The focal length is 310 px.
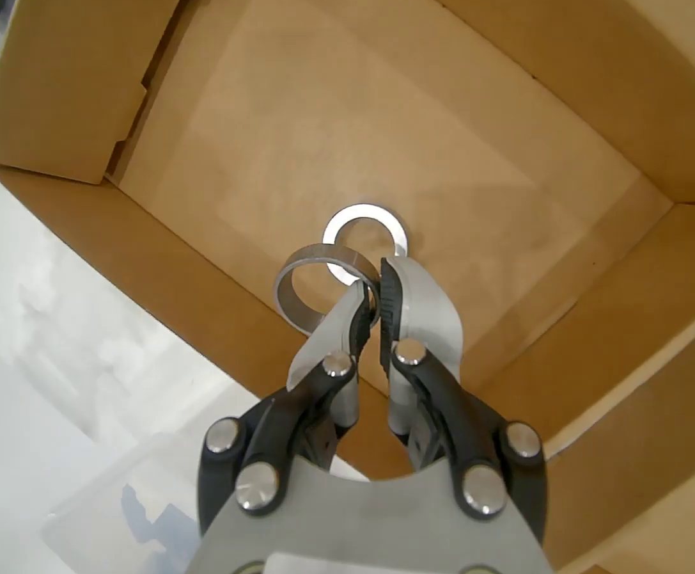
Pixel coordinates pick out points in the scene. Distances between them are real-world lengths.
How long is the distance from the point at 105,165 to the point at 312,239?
14.7 cm

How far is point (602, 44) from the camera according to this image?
100 millimetres

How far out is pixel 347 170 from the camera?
0.587 ft

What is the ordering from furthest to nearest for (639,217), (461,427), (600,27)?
1. (639,217)
2. (600,27)
3. (461,427)

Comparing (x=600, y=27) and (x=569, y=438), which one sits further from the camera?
(x=569, y=438)

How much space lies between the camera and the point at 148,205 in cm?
21.6

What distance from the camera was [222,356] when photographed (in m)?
0.165

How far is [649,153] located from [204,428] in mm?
360

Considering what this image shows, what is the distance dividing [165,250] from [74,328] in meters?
0.158

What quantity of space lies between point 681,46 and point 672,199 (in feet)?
0.312

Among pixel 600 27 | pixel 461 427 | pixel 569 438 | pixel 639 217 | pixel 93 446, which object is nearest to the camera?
pixel 461 427

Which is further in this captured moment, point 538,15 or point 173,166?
point 173,166

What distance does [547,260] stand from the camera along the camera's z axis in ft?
0.547

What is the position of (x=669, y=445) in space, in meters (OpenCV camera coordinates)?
(0.165, 0.082, 0.139)

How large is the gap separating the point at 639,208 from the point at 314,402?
191 mm

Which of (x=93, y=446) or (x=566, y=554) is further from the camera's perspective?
(x=93, y=446)

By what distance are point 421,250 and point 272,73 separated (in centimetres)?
13.6

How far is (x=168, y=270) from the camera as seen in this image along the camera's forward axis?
18.7cm

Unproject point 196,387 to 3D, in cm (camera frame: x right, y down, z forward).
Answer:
(-12.5, 8.4, 26.0)

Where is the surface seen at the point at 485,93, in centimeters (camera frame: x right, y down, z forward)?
(7.3, -10.1, 15.0)

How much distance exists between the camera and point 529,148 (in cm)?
15.3

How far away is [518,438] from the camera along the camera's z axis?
0.068 m

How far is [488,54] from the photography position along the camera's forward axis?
14.5 centimetres
